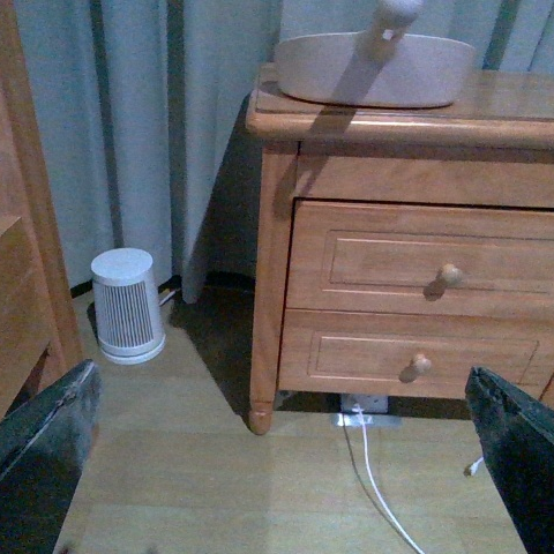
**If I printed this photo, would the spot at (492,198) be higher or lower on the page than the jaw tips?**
higher

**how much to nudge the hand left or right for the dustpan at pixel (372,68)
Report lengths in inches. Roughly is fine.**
right: 5 in

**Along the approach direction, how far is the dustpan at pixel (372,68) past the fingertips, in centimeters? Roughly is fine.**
40 cm

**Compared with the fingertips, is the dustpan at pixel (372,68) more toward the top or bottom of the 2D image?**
top

